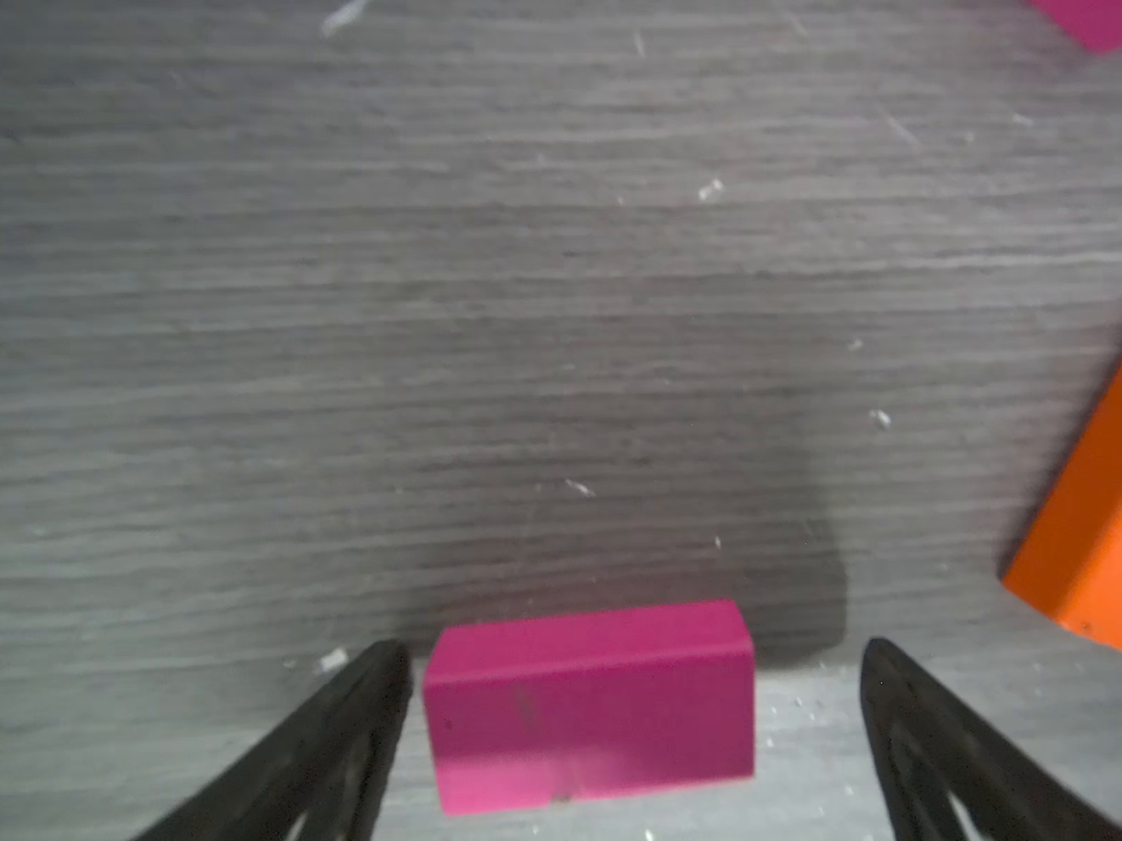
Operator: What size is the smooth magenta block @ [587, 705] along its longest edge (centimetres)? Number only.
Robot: 5.7
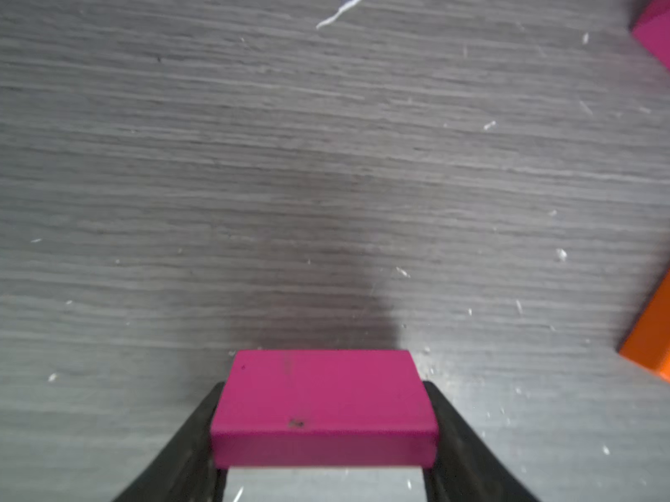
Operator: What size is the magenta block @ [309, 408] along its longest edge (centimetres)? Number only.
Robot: 5.6
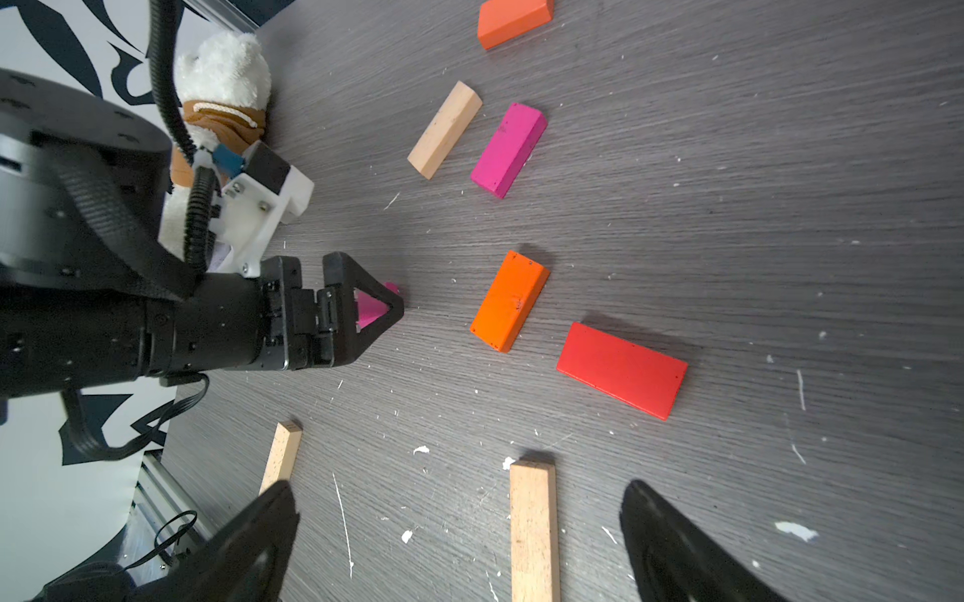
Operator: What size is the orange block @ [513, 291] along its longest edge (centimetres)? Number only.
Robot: 5.9
